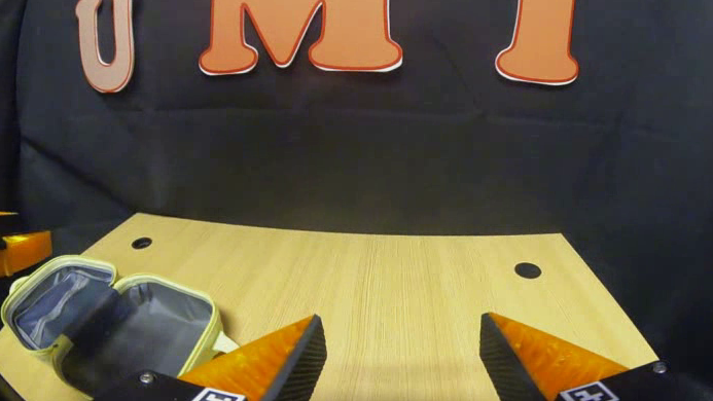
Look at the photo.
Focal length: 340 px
- With the pale wooden desk at (x=391, y=290) as zero, what's the depth of the spot at pixel (x=162, y=244)?
- 11.0 cm
- With the spot at pixel (x=582, y=20) as zero, what's the depth of the spot at pixel (x=245, y=160)?
- 24.3 cm
- With the spot at pixel (x=568, y=14) as zero, what's the depth of the spot at pixel (x=510, y=234)?
- 27.9 cm
- With the spot at pixel (x=394, y=287) as zero, what's the depth of the spot at pixel (x=456, y=194)?
- 8.1 cm
- What is the direct line distance between the pale wooden desk at (x=391, y=290) and the spot at pixel (x=456, y=194)?
- 24.1 cm
